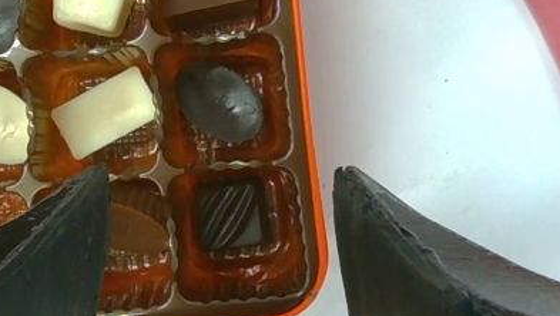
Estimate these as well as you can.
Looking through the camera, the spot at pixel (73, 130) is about 21.7 cm away.
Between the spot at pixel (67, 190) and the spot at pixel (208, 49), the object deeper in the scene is the spot at pixel (208, 49).
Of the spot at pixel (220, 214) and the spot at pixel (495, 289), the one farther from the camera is the spot at pixel (220, 214).
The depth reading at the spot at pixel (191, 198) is 21.4 cm.
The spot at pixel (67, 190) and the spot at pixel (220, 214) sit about 9.6 cm from each other.
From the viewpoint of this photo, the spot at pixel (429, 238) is 10.1 cm away.
